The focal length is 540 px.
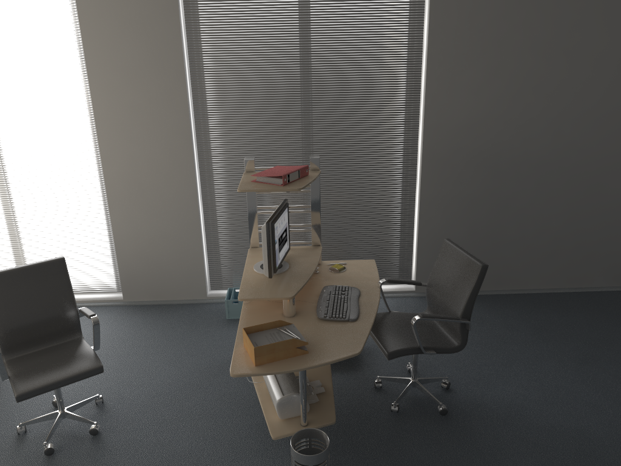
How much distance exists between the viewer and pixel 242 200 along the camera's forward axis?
16.1 ft

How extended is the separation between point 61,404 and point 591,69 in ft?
15.7

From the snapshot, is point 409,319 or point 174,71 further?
point 174,71

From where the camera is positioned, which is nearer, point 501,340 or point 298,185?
point 298,185

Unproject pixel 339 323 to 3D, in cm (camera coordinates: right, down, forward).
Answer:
(18, 55, 329)

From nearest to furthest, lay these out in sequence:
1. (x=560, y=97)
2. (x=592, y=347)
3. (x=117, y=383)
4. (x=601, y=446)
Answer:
(x=601, y=446) < (x=117, y=383) < (x=592, y=347) < (x=560, y=97)

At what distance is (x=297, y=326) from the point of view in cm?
327

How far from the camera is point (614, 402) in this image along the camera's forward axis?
3.66 metres

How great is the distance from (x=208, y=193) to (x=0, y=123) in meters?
1.86

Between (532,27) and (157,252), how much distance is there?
3.76 metres

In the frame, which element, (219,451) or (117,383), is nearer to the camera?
(219,451)

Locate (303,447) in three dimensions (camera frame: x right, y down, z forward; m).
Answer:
(-0.04, 1.25, 3.15)

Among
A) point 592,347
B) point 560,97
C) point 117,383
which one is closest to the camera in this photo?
point 117,383

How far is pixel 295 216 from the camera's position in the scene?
16.3ft

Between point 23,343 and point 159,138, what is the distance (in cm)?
199

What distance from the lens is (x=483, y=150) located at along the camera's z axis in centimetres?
472

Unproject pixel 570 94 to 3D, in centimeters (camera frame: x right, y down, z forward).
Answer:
(221, -117, 458)

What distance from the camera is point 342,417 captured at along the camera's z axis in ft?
11.7

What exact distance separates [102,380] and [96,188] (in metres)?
1.82

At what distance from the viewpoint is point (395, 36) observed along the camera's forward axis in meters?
4.44

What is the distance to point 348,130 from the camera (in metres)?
4.70

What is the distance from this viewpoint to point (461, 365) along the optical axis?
4099 millimetres

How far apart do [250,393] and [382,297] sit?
1167 mm
